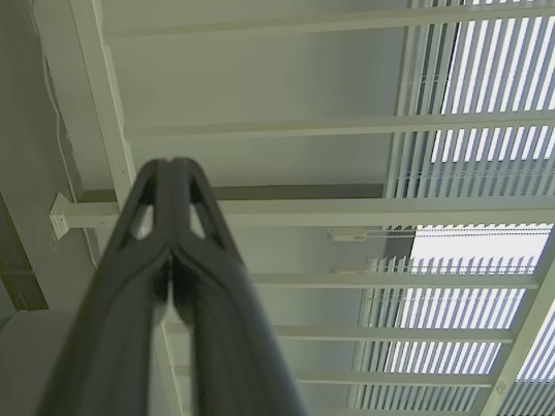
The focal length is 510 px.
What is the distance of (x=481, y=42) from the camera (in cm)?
95.9

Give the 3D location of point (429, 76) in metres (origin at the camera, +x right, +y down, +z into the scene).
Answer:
(0.275, -0.245, 0.994)

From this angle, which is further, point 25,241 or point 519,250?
point 519,250

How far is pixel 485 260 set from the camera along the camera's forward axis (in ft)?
4.082

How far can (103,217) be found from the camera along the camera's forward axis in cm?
99.0

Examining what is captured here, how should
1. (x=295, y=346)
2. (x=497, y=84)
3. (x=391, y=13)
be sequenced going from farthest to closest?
(x=295, y=346), (x=497, y=84), (x=391, y=13)

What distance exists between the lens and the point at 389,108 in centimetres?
115.1

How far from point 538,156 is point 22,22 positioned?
1.046 m

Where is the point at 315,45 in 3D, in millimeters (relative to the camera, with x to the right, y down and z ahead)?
(78, -328, 1031)

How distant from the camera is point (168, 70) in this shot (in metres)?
1.041

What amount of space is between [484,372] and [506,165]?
23.41 inches

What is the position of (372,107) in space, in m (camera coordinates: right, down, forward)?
(0.200, -0.219, 1.145)

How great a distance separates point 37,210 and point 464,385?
110.9 centimetres

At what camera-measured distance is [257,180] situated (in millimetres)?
1125

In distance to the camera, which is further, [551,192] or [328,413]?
[328,413]

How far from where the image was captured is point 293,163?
3.624 feet

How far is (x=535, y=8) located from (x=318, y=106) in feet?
1.491

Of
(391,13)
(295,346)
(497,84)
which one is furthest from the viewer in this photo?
(295,346)

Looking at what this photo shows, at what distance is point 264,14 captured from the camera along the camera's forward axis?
97.9 centimetres

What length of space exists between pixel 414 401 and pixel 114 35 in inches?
49.51

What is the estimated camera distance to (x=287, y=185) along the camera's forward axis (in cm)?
114.0

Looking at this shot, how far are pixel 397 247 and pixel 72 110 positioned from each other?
2.535ft
